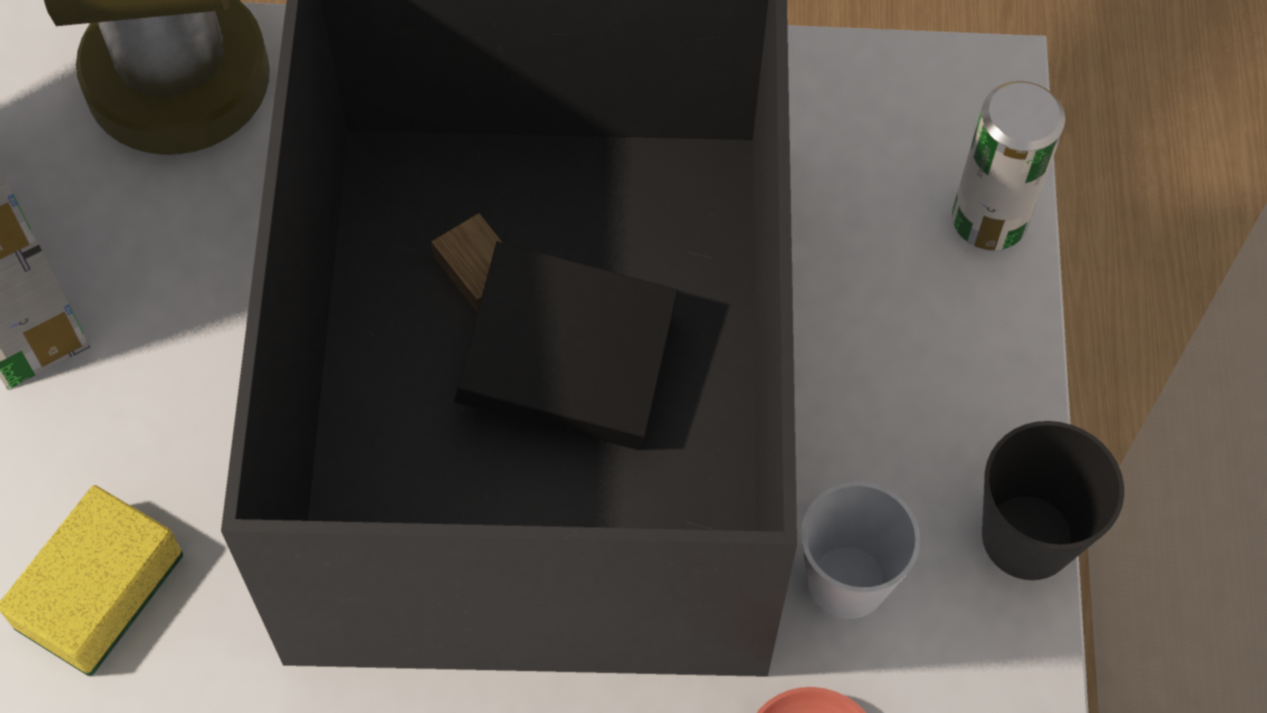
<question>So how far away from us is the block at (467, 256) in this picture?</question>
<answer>4.4 ft</answer>
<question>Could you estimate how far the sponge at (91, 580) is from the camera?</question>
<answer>4.0 ft</answer>
